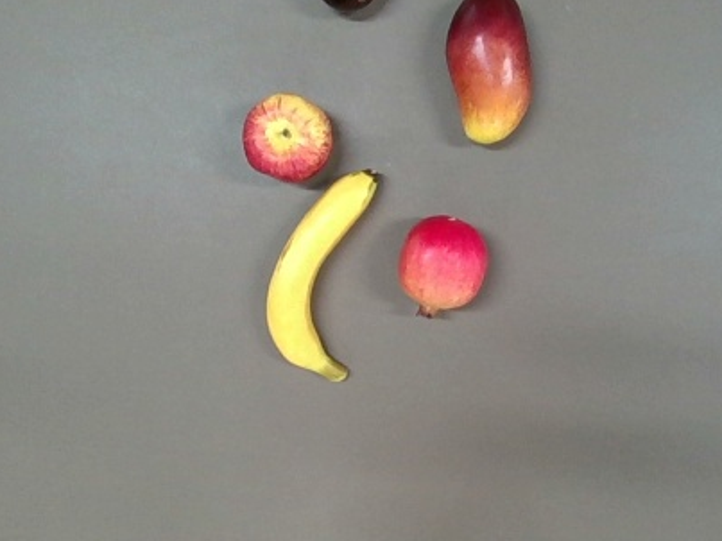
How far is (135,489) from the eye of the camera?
26.89 inches

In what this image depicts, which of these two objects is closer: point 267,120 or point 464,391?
point 267,120

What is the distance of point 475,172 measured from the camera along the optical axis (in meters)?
0.625

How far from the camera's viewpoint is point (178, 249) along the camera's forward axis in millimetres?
658

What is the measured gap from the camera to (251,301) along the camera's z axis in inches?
25.79

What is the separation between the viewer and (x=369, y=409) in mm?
653

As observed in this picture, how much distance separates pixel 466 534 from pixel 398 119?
398 millimetres

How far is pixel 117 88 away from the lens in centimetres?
65.1

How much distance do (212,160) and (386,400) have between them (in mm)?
272

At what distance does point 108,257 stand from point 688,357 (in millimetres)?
547

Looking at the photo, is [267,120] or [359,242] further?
[359,242]

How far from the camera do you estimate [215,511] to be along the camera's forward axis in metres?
0.677

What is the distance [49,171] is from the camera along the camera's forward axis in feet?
2.177

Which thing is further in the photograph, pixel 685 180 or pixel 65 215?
pixel 65 215

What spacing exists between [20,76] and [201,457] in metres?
0.389

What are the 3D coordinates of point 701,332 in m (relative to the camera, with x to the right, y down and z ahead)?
(0.311, 0.056, 0.615)

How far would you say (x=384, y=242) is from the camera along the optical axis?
25.15 inches

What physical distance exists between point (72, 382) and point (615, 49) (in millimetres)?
587

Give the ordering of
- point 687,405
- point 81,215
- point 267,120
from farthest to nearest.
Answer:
point 81,215 → point 687,405 → point 267,120

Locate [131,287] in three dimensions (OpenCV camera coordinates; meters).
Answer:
(-0.215, 0.017, 0.665)

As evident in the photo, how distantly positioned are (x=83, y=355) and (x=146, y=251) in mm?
121

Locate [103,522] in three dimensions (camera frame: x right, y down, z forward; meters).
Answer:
(-0.260, 0.254, 0.690)

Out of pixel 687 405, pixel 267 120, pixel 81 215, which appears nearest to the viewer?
pixel 267 120
